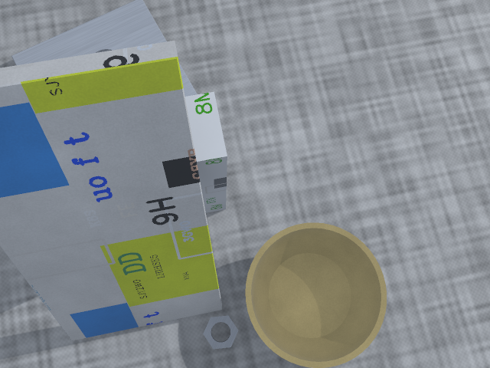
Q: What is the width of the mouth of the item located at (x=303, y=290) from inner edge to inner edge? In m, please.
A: 0.08 meters
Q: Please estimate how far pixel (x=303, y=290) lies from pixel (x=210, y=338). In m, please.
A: 0.07 meters
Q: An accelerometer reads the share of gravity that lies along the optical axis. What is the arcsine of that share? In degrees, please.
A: 75°
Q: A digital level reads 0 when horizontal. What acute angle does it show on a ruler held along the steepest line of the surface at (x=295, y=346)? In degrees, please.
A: 60°
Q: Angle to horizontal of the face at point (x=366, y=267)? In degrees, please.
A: 66°
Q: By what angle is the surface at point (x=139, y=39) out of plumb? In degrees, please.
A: 90°
